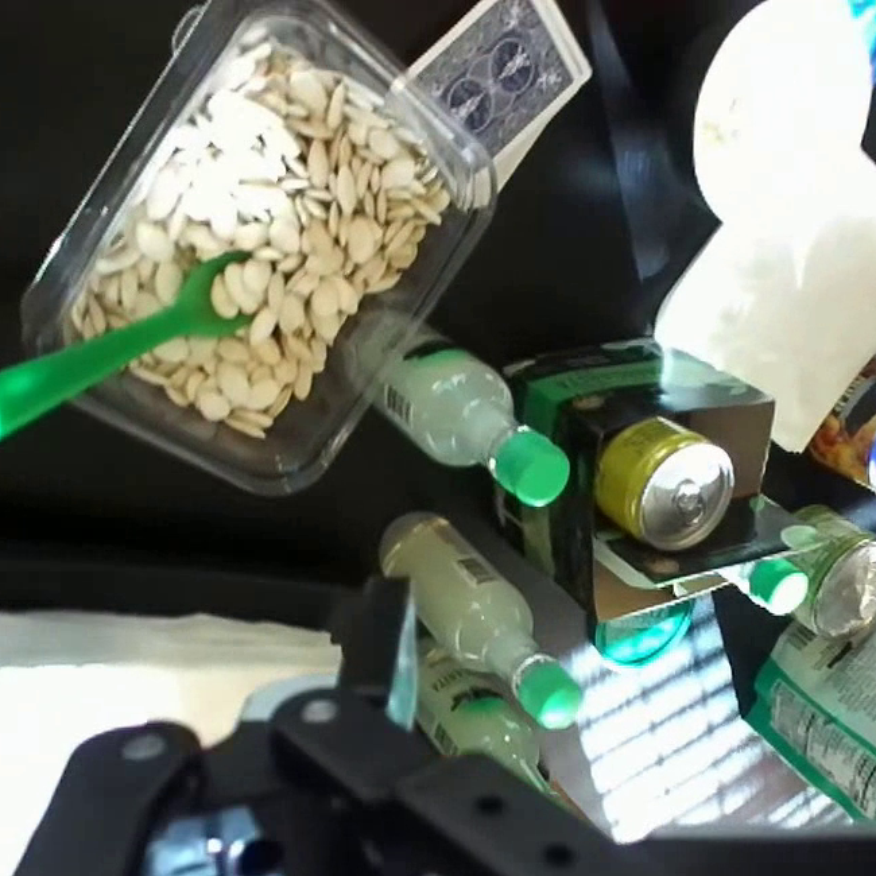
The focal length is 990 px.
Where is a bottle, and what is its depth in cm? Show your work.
Position in the image: (471, 608)
Endpoints: (452, 654), (515, 589)
Size in the image = sqrt((515 - 452)**2 + (654 - 589)**2) = 91 px
True size ~ 4.6 cm
Depth = focal length * true size / size in the image = 990 * 4.6 / 91 = 50.0 cm
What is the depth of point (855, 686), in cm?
72.5
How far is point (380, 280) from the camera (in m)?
0.447
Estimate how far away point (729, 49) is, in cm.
46.5
